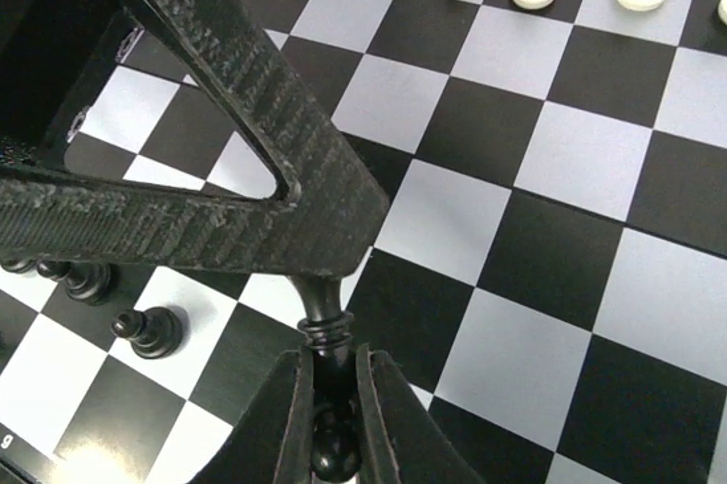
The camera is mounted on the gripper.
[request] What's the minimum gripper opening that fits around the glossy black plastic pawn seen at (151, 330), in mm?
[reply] Something like 14 millimeters.
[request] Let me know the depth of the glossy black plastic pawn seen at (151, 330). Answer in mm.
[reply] Close to 149 millimeters.
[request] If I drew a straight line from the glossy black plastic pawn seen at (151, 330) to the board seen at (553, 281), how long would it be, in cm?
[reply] I get 11.4 centimeters.
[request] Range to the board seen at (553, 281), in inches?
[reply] Approximately 5.6 inches.
